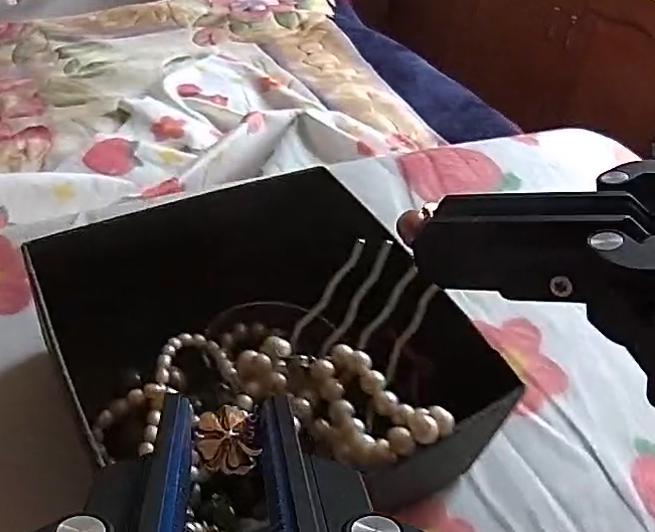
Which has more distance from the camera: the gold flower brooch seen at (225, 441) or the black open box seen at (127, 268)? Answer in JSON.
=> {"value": "black open box"}
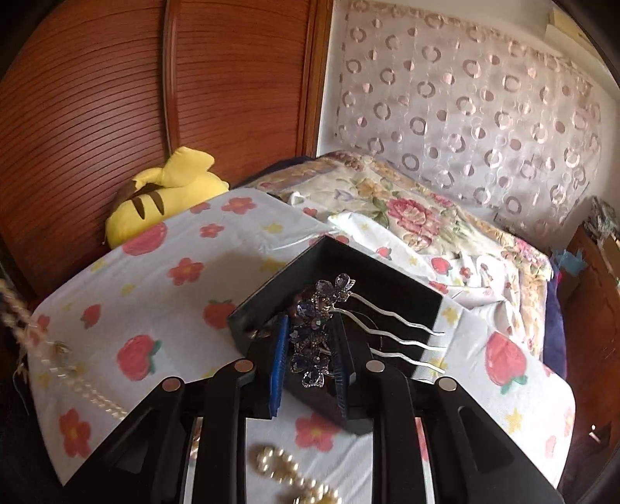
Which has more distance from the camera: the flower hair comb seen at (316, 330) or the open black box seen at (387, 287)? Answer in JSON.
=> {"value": "open black box"}
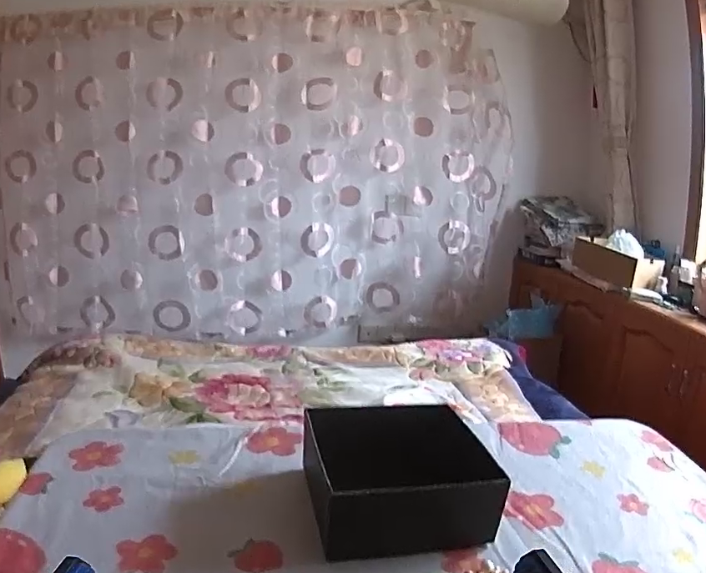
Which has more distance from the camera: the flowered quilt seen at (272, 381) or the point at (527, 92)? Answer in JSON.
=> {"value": "point at (527, 92)"}
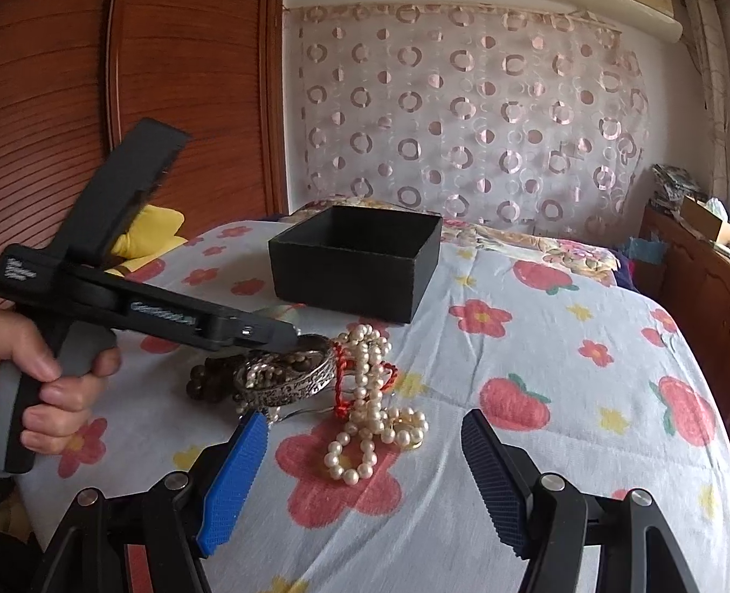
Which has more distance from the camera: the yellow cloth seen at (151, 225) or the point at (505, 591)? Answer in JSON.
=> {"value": "yellow cloth seen at (151, 225)"}
